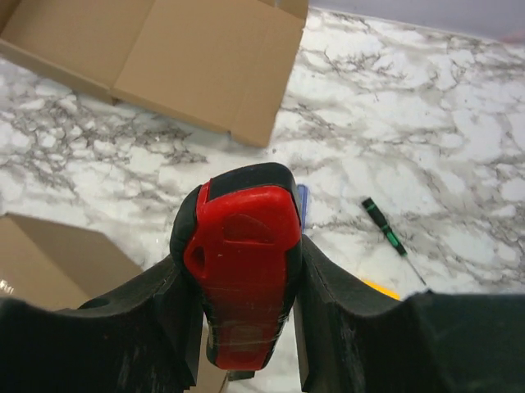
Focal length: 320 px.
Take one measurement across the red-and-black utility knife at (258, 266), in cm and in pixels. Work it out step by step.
Physical size ≈ 3.6 cm
Opposite edges: (182, 268), (301, 265)
Apparent size = √((301 − 182)² + (268 − 265)²) = 119 px
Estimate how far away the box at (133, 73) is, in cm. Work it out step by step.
Physical size ≈ 38.7 cm
Opposite edges: (38, 73), (289, 73)
Apparent size = 289 − 38 = 251 px
Distance = focal length × physical size / apparent size = 320 × 38.7 / 251 = 49.3 cm
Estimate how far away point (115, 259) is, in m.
0.383
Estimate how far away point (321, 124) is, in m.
0.519
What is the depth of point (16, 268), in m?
0.281
